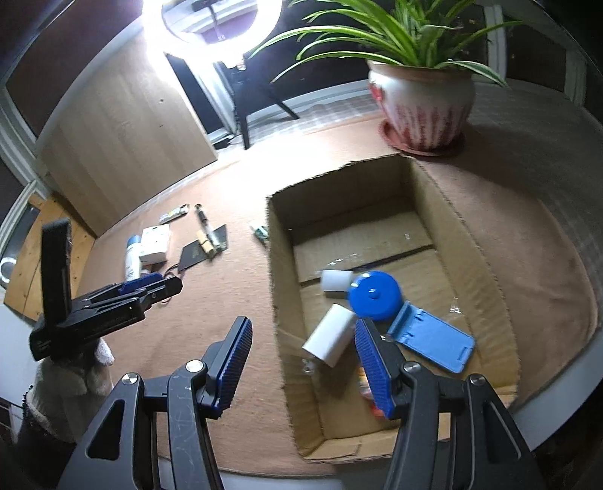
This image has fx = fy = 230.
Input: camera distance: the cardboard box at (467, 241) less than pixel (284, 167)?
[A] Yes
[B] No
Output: A
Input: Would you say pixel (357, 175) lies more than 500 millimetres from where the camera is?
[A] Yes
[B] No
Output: B
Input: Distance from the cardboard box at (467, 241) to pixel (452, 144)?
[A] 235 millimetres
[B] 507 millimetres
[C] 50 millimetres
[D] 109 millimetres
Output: A
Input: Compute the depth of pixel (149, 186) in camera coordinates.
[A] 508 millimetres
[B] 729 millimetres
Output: A
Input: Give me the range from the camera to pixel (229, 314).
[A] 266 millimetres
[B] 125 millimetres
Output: A
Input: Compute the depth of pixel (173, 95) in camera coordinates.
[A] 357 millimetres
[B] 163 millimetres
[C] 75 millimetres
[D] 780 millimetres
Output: A
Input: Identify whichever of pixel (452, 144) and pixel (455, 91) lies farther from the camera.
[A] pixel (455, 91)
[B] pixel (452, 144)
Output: B
